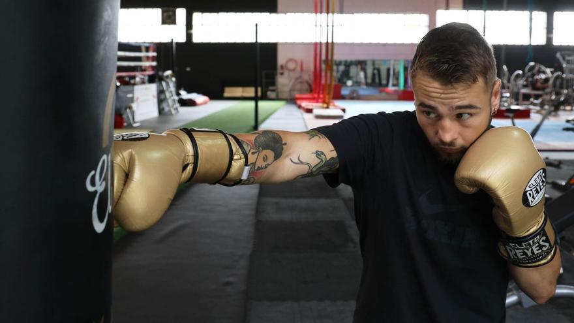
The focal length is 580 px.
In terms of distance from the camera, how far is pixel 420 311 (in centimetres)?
133

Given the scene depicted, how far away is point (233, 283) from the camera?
10.2 ft

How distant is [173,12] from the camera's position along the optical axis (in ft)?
61.3

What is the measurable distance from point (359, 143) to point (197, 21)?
18986 mm

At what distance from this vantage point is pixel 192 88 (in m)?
20.2

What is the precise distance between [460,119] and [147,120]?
425 inches

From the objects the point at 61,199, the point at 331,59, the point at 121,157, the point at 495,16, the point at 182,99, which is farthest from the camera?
the point at 495,16

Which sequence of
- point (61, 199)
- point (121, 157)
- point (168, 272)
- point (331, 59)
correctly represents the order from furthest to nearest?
point (331, 59)
point (168, 272)
point (121, 157)
point (61, 199)

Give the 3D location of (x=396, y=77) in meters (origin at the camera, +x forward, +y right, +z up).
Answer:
(20.19, 3.85, 2.95)

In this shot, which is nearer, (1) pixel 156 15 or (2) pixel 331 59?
(2) pixel 331 59

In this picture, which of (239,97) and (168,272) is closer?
(168,272)

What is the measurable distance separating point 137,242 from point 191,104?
1222 cm

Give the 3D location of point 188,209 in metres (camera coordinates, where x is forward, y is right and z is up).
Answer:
(4.73, -0.81, -0.39)

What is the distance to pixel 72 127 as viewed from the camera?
26.2 inches

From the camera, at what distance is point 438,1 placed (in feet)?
60.7

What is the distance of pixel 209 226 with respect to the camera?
4.23 m

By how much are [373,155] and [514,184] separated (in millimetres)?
318

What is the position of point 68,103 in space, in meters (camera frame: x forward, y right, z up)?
(0.66, -0.25, 0.07)

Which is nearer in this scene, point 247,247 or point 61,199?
point 61,199

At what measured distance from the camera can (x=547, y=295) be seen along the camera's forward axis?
1356 millimetres

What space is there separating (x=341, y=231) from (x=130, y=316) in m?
1.90

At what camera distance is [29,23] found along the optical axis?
0.60m

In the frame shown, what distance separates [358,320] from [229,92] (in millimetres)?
18720
